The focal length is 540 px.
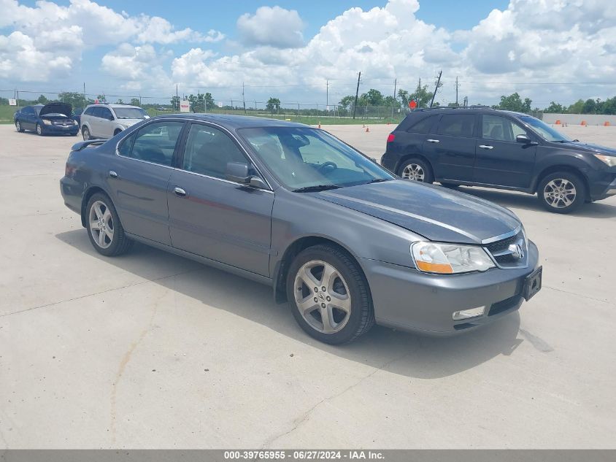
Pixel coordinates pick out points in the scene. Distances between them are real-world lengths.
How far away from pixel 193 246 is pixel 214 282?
54cm

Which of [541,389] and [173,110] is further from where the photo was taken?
[173,110]

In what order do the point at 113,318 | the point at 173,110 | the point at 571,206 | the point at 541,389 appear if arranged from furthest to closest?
the point at 173,110 > the point at 571,206 > the point at 113,318 > the point at 541,389

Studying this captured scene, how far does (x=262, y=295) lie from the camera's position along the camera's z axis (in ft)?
15.9

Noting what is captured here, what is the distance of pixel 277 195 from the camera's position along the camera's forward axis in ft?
13.6

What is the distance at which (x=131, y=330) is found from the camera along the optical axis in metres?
4.07

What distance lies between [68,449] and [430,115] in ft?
30.4

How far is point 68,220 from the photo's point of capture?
7.50 metres

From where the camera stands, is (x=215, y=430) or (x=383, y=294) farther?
(x=383, y=294)

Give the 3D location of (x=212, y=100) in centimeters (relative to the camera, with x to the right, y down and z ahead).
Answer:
(-874, -1189, 4887)

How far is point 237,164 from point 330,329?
1.48 metres

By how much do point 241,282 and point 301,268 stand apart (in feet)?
4.52

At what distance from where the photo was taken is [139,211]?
5190 mm

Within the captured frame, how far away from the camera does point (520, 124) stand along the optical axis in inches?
376

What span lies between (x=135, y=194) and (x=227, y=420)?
2900mm

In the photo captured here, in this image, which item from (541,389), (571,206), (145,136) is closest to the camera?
(541,389)

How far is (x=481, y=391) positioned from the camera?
11.1 ft

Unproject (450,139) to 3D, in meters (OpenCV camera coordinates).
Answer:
(2.69, -1.72, 10.14)

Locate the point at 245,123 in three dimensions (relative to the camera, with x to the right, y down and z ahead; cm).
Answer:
(-57, -97, 488)

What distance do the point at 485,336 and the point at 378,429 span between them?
62.1 inches

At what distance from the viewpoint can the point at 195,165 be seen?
15.8ft

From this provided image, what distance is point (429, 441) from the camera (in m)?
2.87

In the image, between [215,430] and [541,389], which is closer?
[215,430]
